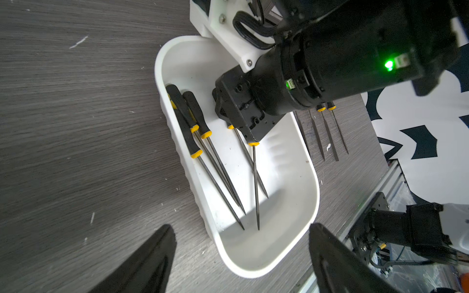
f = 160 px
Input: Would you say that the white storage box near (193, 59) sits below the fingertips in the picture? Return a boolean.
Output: false
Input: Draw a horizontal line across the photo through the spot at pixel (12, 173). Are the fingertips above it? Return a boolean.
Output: false
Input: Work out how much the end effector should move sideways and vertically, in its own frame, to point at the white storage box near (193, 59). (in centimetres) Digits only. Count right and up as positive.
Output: -5.8, 8.1
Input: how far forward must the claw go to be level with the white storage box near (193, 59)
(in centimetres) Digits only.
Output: 16.6
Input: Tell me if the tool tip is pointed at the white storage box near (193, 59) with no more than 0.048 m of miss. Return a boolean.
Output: false
